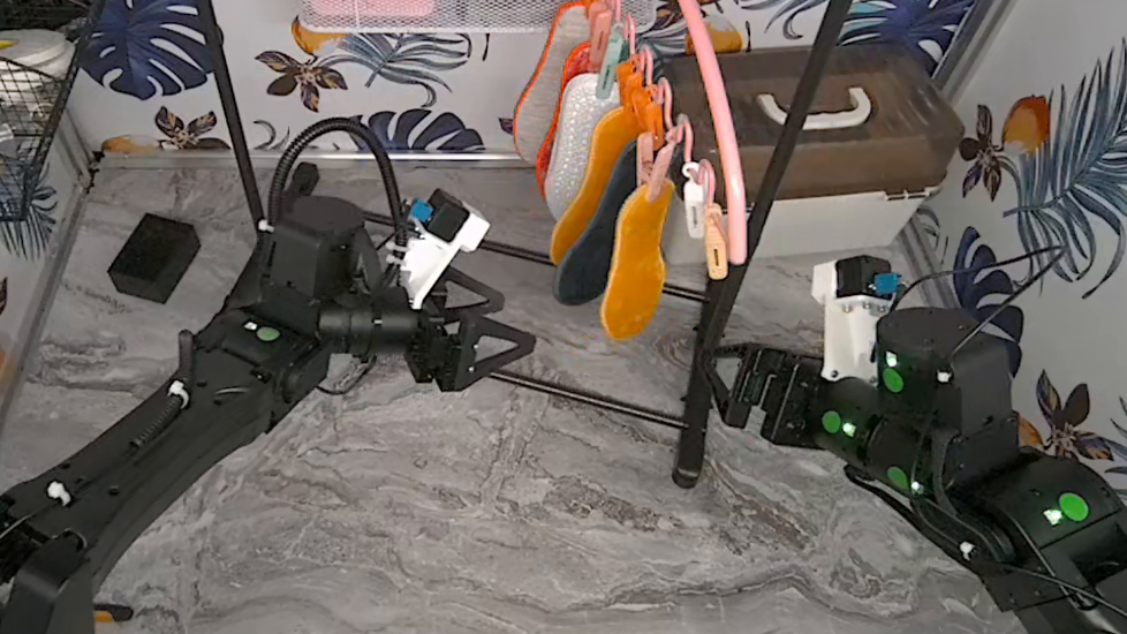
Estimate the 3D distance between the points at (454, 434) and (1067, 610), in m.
0.609
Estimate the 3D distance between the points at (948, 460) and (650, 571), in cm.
43.5
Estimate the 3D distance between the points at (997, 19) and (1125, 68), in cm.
21.1
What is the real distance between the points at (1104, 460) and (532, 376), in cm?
59.4
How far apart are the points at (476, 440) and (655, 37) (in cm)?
56.8
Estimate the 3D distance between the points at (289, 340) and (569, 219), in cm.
35.8
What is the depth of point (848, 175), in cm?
125.5
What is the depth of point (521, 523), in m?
0.906
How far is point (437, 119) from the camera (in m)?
1.234
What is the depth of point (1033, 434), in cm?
100.2
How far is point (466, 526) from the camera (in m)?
0.903
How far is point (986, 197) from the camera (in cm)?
108.5
